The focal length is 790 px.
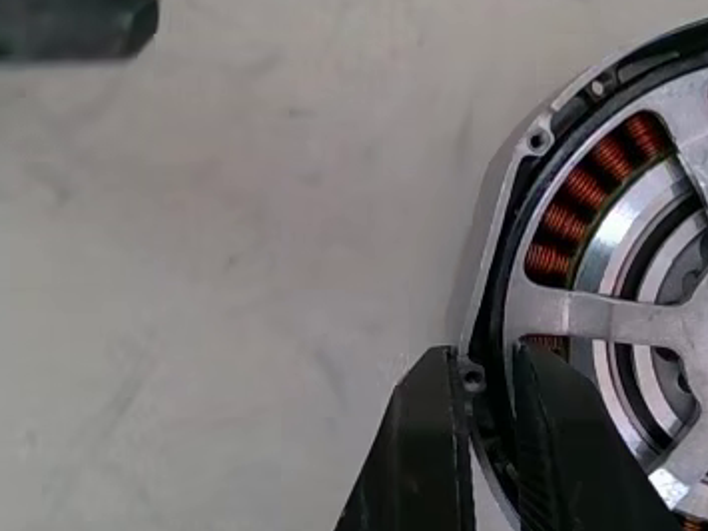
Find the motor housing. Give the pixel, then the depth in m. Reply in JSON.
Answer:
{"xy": [567, 260], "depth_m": 0.107}

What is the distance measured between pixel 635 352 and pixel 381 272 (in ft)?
0.135

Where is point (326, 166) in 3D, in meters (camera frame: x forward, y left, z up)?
(0.124, 0.004, 0.016)

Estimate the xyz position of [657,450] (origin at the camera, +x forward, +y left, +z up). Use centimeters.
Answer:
(10.8, -4.3, -2.6)

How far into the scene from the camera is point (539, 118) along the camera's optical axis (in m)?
0.108

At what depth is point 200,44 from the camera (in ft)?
0.399

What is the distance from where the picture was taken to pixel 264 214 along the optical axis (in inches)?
4.89

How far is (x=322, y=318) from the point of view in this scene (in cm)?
12.6

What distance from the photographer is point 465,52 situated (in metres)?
0.126

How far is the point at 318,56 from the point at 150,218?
36 mm

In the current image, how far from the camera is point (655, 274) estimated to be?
10.6 cm

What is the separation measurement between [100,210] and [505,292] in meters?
0.063

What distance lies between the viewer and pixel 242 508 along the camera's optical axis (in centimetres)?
12.6

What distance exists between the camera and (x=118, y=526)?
0.124 meters

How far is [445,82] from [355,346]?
0.147 feet
